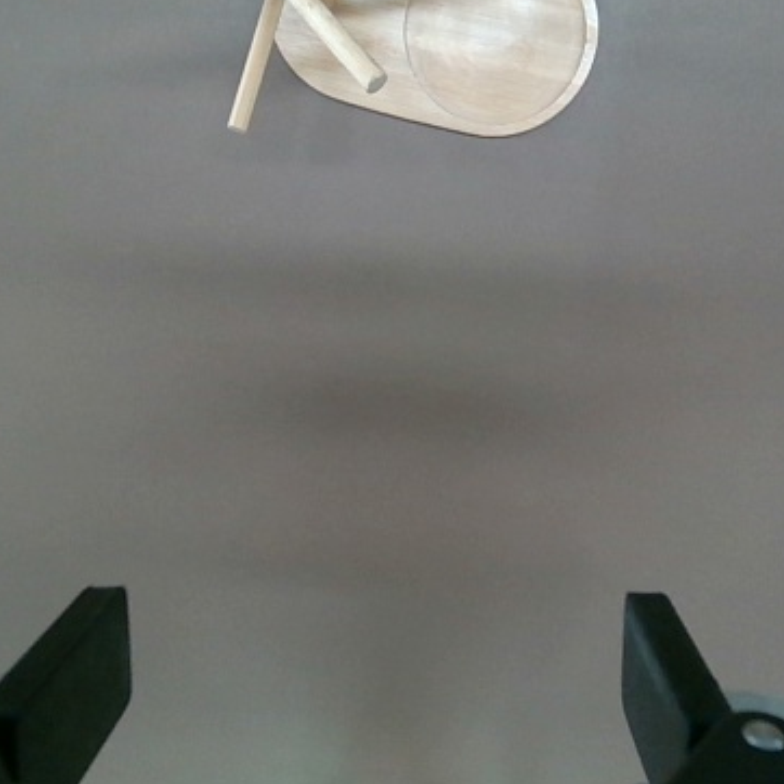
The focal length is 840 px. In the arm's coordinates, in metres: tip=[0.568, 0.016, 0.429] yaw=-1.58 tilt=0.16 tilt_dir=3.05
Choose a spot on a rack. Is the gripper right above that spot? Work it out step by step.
Rack: pixel (481, 29)
Spot straight below the gripper: (425, 225)
Error right in the image: about 0.040 m
Error up in the image: about 0.128 m
Image right, in the arm's axes = (cos(yaw), sin(yaw)) = (cos(-1.58), sin(-1.58)) = (-0.009, -1.000)
Image up, in the arm's axes = (-sin(yaw), cos(yaw)) = (1.000, -0.009)
Move = error right * image right + error up * image up = 0.040 * (-0.009, -1.000) + 0.128 * (1.000, -0.009) = (0.128, -0.041) m
New position = tip + move = (0.568, 0.016) + (0.128, -0.041) = (0.696, -0.025) m
Distance to move = sqrt(0.128^2 + (-0.041)^2) = 0.134 m
Lined up (within 0.02 m)? 0.134 >= 0.02, so no
